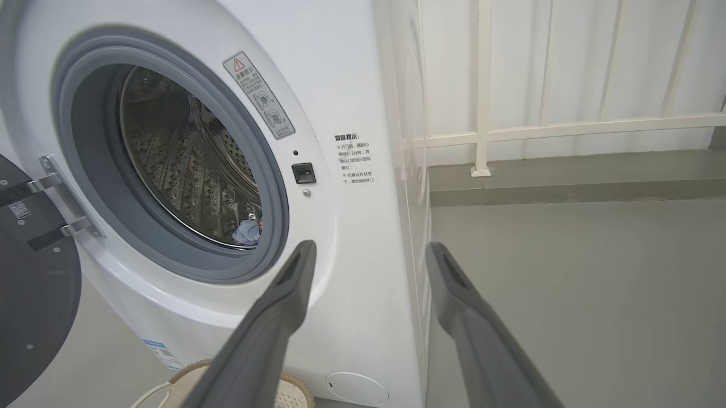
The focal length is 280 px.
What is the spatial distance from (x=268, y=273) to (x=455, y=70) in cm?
87.7

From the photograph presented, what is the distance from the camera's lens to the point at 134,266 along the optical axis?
451mm

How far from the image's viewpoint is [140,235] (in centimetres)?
41.5

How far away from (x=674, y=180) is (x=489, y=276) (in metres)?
0.700

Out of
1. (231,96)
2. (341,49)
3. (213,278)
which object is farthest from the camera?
(213,278)

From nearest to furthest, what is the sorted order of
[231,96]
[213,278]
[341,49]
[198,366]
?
[341,49]
[231,96]
[213,278]
[198,366]

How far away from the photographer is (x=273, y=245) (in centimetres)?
34.6

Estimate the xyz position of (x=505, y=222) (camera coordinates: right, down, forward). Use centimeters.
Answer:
(47.0, 5.6, 90.8)

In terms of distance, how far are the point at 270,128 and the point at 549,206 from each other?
3.286ft

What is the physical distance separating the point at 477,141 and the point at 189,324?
3.161 feet

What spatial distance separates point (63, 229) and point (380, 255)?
46.1 cm

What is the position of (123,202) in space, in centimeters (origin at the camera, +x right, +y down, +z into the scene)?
(-35.9, -0.5, 41.2)

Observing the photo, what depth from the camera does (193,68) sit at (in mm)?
251

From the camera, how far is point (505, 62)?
0.872m

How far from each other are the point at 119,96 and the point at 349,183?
0.366 meters

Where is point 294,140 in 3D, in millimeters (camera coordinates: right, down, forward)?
(-64, -61, 265)

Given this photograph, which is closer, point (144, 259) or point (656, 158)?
point (144, 259)

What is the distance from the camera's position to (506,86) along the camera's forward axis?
35.69 inches

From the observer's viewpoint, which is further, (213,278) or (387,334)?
(213,278)

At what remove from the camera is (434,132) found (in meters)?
1.025

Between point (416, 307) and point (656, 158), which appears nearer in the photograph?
point (416, 307)

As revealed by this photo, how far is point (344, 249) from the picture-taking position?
0.296m

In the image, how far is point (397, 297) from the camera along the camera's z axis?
314mm
